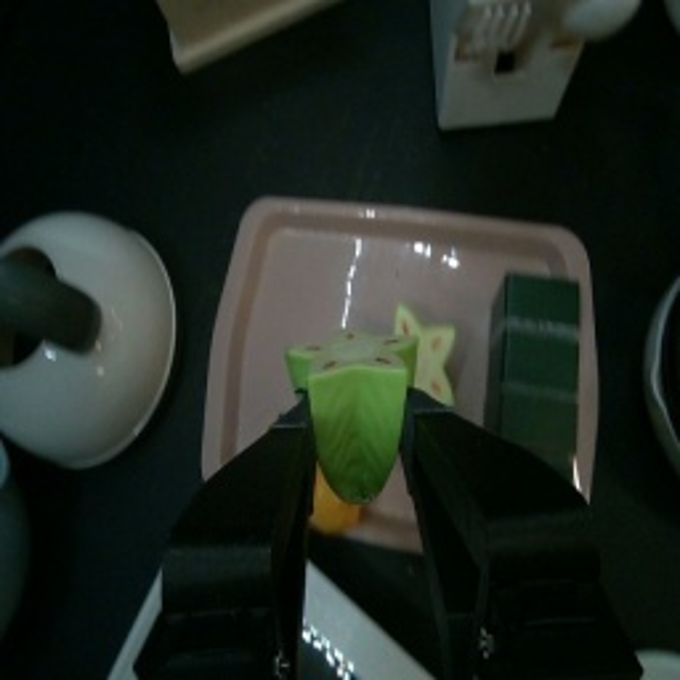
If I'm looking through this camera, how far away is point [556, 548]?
7.1 cm

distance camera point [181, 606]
6.9 cm

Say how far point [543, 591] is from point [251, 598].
5.0 cm

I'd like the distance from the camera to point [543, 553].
7.1 cm

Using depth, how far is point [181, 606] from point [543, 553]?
6.2 cm

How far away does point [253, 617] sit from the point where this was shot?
7.0 cm

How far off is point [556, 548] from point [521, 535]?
0.6 cm

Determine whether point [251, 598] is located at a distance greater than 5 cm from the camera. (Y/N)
Y

